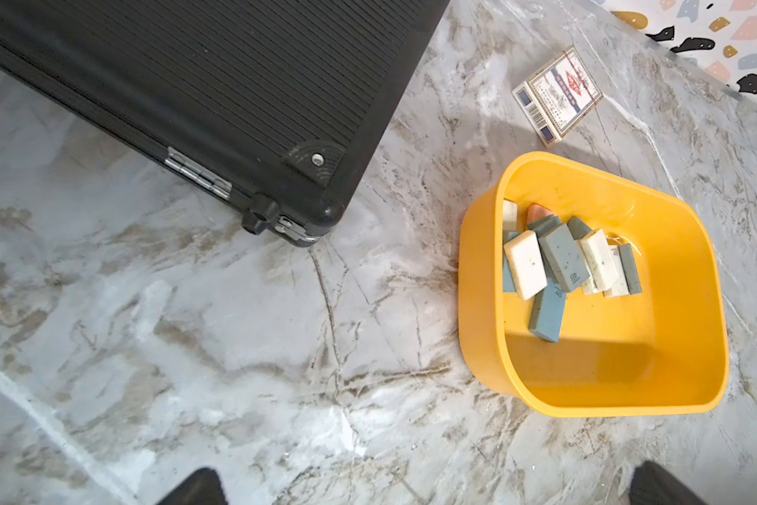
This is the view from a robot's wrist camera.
The forward distance from the fingertips along the gripper's axis to the black case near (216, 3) is 173 millimeters.
As shown by the wrist cam, the gripper reaches the black case in aim by moving up.
The side-to-side move that centers the gripper on the shallow yellow plastic storage box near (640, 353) is 195 millimeters to the right.
Measured left/right from the fingertips, the black case sits 104 millimeters to the left.
